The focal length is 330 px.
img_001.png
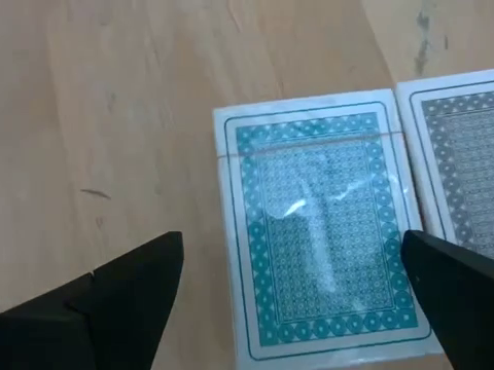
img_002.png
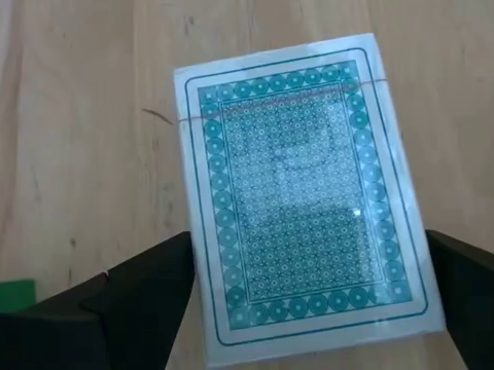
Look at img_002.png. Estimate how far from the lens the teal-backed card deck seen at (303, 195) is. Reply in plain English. It's 9.5 centimetres away.
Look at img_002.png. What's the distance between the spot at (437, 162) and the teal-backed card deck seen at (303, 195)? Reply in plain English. Around 5.1 centimetres, point to point.
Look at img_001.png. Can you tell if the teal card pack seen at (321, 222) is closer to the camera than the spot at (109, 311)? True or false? false
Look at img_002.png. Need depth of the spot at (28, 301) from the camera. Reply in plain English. It's about 11.8 centimetres away.
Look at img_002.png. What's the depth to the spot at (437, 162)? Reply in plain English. The depth is 10.8 centimetres.
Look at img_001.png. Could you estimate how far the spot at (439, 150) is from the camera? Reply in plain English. Depth: 11.3 centimetres.
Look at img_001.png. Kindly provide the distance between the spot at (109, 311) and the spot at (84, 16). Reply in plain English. About 13.9 centimetres apart.
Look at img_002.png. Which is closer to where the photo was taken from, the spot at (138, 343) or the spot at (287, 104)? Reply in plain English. I'd say the spot at (138, 343).
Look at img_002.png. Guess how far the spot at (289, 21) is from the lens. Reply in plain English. It's 12.6 centimetres away.
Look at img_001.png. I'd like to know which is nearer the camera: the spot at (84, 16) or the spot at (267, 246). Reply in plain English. Pretty sure it's the spot at (267, 246).
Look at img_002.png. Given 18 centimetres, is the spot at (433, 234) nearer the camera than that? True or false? true
